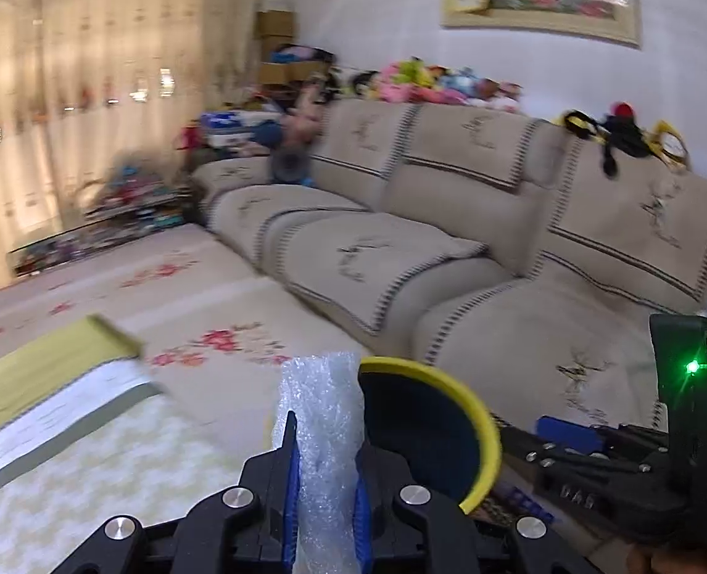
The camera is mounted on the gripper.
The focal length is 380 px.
Say how much deeper the spot at pixel column 427, row 274 sits than the spot at pixel column 600, row 505. In cm, please. Digits only.
96
So how far away from us is the spot at pixel column 260, row 325 in this picture? In cm, please. Digits only.
131
What is the Euclidean distance between the spot at pixel column 371, row 185 and the spot at pixel column 428, row 385? In cm, please. Digits only.
149
What depth does the camera see the spot at pixel column 371, row 185 at? In cm, please. Digits only.
180
Answer this for the image: the spot at pixel column 407, row 184 closer to the camera than the spot at pixel column 428, row 385?
no
What's the depth of the spot at pixel column 329, row 341 in this frame? In cm, please. Digits only.
125
